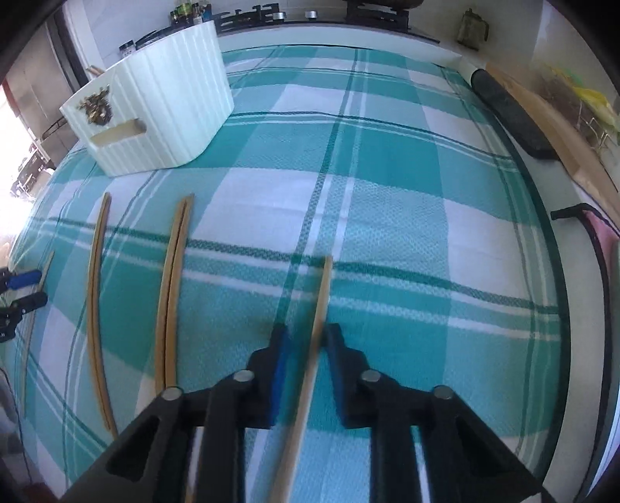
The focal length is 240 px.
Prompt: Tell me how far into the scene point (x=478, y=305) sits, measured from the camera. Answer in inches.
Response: Close to 4.9 inches.

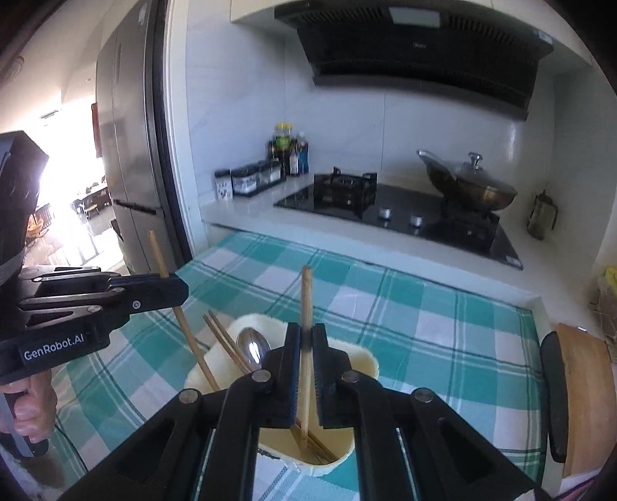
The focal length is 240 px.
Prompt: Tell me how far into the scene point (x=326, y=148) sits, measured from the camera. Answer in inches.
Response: Close to 39.8 inches.

